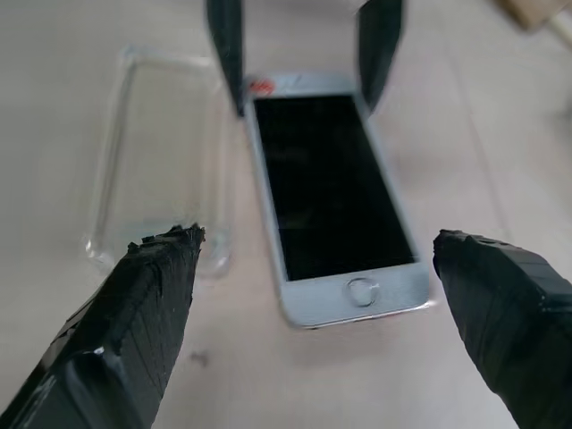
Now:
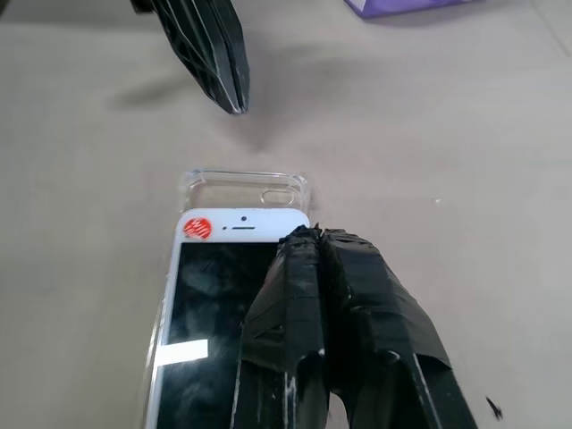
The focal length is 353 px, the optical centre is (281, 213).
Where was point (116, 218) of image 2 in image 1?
[51, 92]
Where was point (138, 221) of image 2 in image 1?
[72, 98]
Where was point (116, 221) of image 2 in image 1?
[51, 94]
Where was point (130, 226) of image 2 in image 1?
[65, 101]
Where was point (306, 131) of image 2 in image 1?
hidden
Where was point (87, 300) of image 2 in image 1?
[25, 156]
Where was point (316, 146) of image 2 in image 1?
hidden
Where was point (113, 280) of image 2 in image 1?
[51, 142]
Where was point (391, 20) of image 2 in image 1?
out of view
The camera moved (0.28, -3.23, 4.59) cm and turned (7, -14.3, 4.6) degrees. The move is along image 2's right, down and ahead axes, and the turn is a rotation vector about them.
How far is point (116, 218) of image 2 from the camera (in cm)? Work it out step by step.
Match in image 1: (51, 92)
Lens distortion: small
Without the rotation = (51, 92) rotated by (-7, 14.3, -4.6) degrees = (160, 162)
Parallax in y = 162 − 218 = -56 px
Pixels from centre = 162 − 213 = -51 px
Depth = (focal length × move down − pixels from centre × move ahead) / parallax = (353 × (-3.23) − (-51) × 4.59) / (-56) = (-1140.19 − (-234.09)) / (-56) = -906.1 / (-56) = 16.2 cm
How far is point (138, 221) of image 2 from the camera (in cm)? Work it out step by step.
Match in image 1: (72, 98)
Lens distortion: small
Without the rotation = (72, 98) rotated by (-7, 14.3, -4.6) degrees = (176, 165)
Parallax in y = 165 − 221 = -56 px
Pixels from centre = 165 − 213 = -48 px
Depth = (focal length × move down − pixels from centre × move ahead) / parallax = (353 × (-3.23) − (-48) × 4.59) / (-56) = (-1140.19 − (-220.32)) / (-56) = -919.87 / (-56) = 16.4 cm
